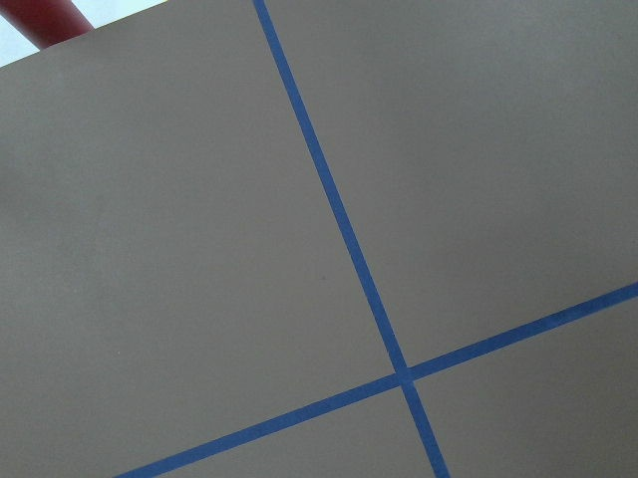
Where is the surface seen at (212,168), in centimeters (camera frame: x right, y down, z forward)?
(-9.4, -6.5, 41.1)

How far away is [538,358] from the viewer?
1.163 ft

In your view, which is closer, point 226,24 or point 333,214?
point 333,214

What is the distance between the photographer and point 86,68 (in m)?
0.444

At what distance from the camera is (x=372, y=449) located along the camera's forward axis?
1.155 ft

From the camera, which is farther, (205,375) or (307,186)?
(307,186)

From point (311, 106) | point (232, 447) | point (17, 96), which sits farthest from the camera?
point (17, 96)

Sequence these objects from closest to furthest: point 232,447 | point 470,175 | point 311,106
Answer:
point 232,447 < point 470,175 < point 311,106

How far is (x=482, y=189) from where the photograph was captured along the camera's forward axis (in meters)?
0.385

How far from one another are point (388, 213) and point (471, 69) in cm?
15.0

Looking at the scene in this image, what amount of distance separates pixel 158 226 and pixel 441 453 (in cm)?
29.5

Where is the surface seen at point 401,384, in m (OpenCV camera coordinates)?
(0.063, 0.111, 0.360)

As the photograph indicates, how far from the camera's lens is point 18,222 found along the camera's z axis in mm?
418

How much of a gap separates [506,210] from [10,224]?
435 millimetres

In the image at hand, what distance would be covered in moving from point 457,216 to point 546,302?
96 millimetres

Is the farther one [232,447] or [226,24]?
[226,24]

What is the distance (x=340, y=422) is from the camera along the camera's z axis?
0.358m

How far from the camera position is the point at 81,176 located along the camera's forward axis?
0.421 m

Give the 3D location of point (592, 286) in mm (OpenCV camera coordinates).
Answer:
(213, 35, 361)

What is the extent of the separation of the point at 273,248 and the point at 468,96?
0.702ft

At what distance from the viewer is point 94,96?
437mm

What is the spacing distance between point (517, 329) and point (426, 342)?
0.071 meters

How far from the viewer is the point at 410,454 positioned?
34.9 cm
